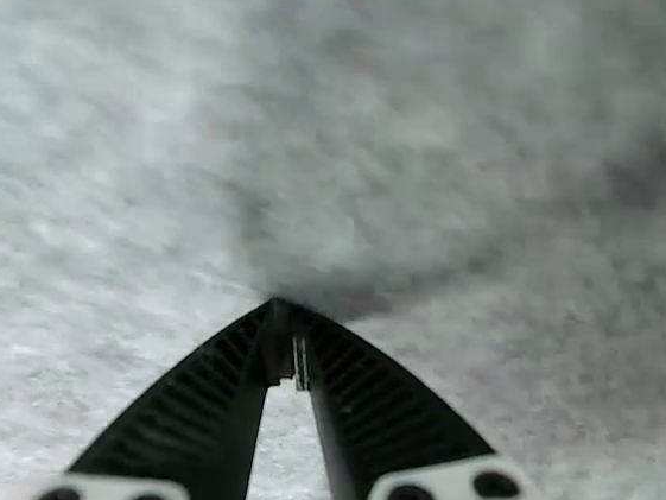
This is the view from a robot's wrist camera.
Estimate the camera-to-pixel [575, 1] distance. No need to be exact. Maybe 0.08 m.
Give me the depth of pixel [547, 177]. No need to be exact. Roughly 0.10 m.
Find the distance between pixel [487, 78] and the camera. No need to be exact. The camera is 0.08 m from pixel [487, 78].
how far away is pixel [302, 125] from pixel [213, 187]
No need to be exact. Around 0.02 m, point to point.
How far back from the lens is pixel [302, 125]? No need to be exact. Around 0.09 m.
